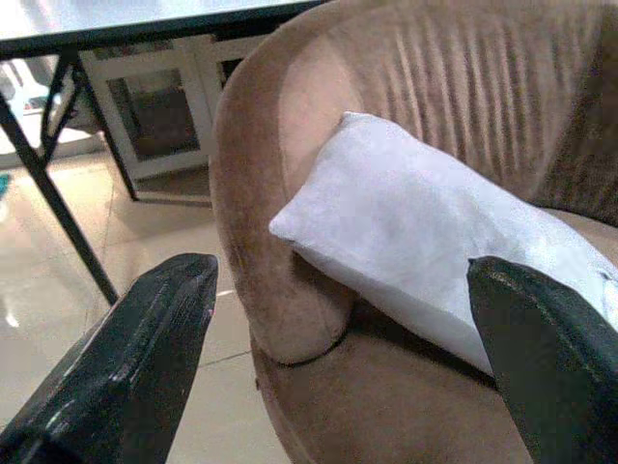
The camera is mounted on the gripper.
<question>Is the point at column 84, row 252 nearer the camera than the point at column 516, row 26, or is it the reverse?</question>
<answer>The point at column 516, row 26</answer>
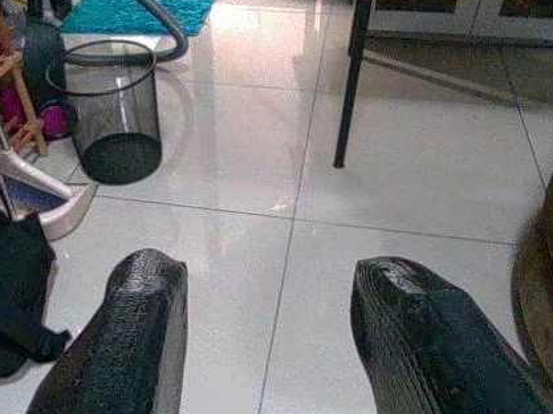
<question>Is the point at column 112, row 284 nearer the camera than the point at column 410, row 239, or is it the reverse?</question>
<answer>The point at column 112, row 284</answer>
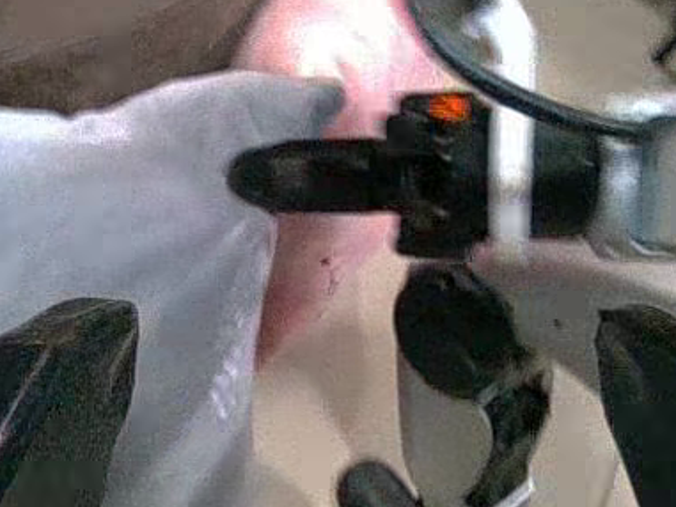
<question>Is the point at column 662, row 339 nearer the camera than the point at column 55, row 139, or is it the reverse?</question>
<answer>The point at column 662, row 339</answer>
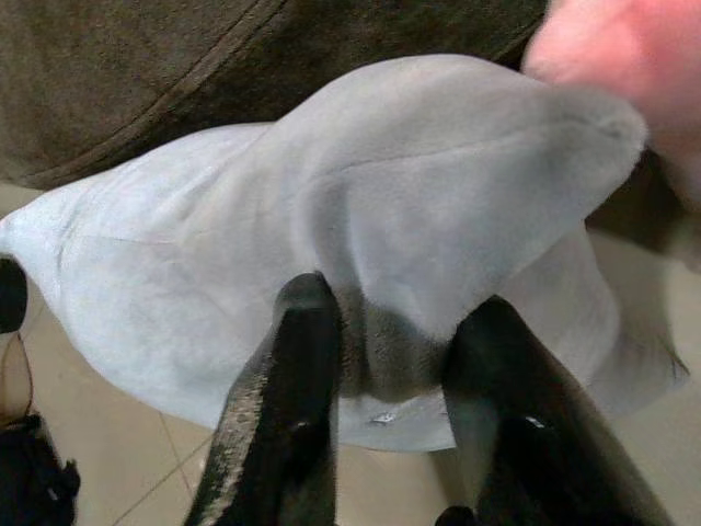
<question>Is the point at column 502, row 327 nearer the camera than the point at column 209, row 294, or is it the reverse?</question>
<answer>The point at column 502, row 327</answer>
